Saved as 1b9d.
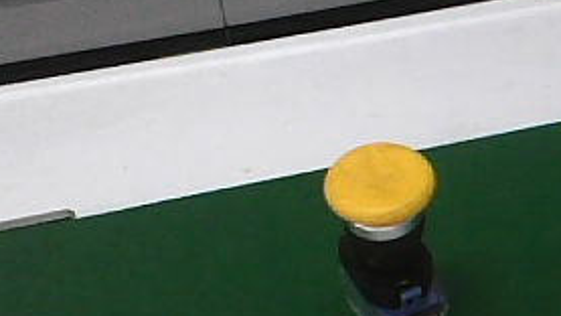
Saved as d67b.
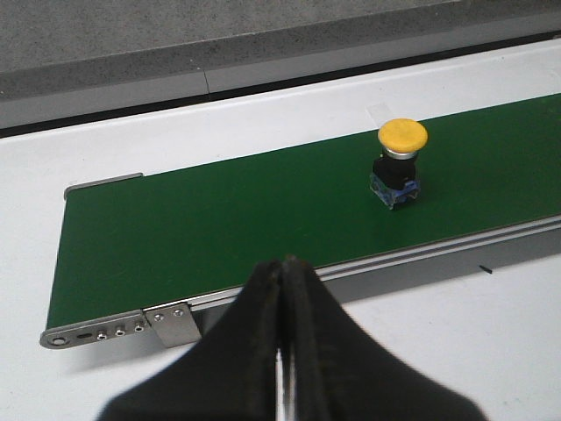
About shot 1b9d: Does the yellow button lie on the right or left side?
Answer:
right
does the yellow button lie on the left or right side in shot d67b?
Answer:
right
